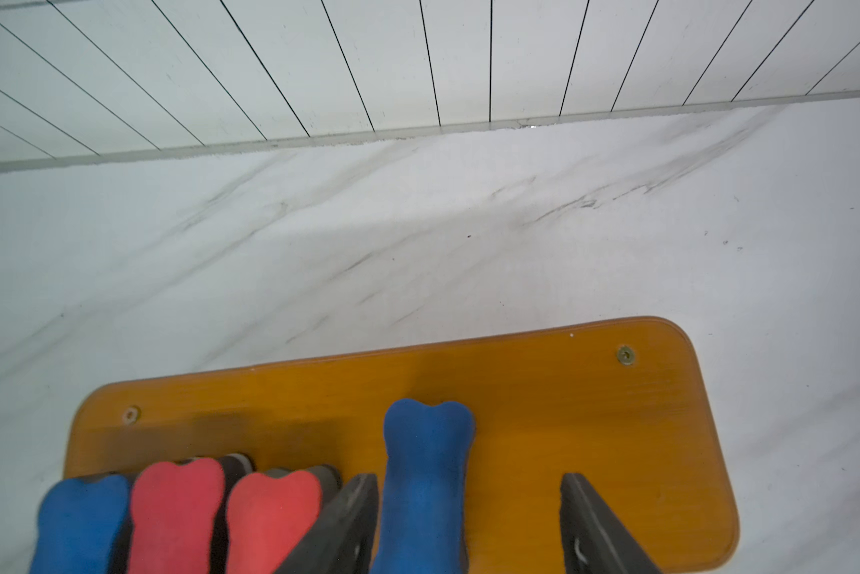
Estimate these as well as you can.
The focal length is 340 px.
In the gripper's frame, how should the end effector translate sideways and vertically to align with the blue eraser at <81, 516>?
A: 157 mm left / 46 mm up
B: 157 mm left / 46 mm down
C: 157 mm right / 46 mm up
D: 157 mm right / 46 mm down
B
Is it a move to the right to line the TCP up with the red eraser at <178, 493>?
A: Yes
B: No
B
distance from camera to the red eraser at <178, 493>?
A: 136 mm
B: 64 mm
A
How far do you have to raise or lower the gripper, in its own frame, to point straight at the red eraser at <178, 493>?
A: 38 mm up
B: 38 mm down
B
